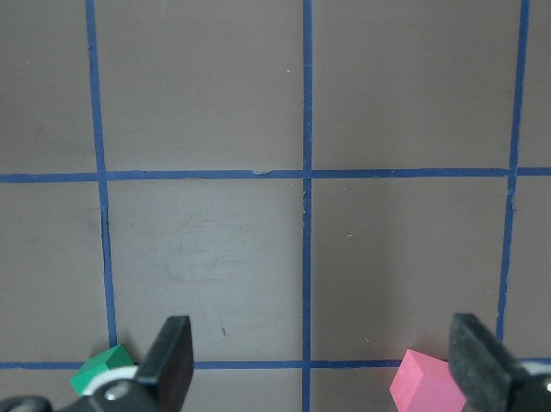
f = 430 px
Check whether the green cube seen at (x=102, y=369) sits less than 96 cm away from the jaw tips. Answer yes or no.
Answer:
yes
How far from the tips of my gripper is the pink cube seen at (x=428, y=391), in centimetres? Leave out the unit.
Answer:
37.4
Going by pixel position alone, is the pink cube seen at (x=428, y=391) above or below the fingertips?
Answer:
below
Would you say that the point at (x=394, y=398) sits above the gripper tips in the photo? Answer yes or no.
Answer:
no
